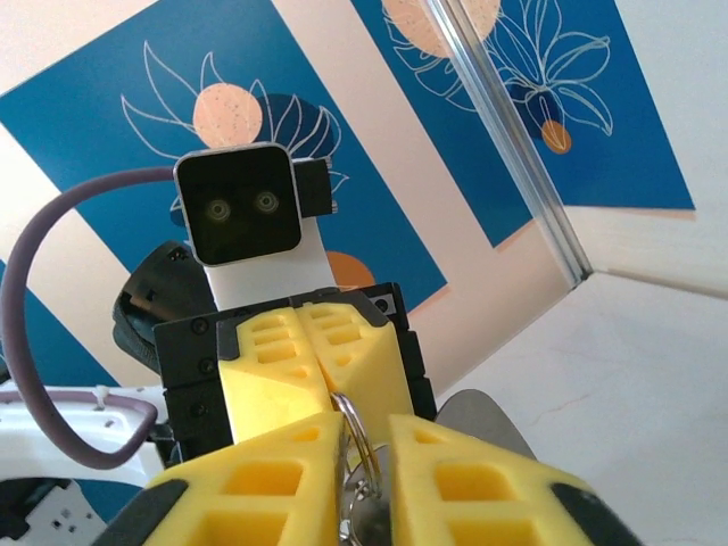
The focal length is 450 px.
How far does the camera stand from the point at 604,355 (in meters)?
0.630

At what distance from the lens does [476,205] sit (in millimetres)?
801

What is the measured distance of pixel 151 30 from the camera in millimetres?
631

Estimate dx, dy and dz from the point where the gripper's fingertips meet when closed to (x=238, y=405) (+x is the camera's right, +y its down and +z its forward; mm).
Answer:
(-32, -1, 17)

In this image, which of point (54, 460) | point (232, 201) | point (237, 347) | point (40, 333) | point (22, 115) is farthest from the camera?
point (40, 333)

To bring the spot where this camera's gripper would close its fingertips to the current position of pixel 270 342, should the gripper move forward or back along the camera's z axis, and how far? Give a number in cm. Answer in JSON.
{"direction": "forward", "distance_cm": 3.7}

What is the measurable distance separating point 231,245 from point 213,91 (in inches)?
22.94

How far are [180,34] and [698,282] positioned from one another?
2.723ft

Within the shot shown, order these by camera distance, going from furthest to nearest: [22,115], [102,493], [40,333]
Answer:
1. [102,493]
2. [40,333]
3. [22,115]

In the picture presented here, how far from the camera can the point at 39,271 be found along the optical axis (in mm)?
644

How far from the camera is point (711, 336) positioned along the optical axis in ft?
1.820

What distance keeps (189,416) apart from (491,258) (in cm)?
73.3

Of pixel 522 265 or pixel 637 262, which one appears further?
pixel 522 265

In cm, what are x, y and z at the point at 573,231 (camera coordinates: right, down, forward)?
(39.4, -7.7, 82.7)

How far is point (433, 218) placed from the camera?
0.784m

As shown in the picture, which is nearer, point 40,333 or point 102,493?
point 40,333

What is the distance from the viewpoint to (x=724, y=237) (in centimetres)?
55.6

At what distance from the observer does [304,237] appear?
0.182m

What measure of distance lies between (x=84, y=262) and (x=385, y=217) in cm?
46.8

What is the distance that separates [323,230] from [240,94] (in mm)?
242

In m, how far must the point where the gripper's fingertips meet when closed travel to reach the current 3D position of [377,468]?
0.009

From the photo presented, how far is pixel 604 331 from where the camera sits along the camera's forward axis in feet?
2.199

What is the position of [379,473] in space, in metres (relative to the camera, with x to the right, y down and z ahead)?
(0.004, 0.044, 0.097)

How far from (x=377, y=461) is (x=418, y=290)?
2.315 feet

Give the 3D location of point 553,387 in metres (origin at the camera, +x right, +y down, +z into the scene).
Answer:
(0.273, 0.163, 0.634)

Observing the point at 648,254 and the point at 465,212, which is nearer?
the point at 648,254

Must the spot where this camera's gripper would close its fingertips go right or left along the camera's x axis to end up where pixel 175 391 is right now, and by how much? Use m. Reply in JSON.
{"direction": "left", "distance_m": 0.069}
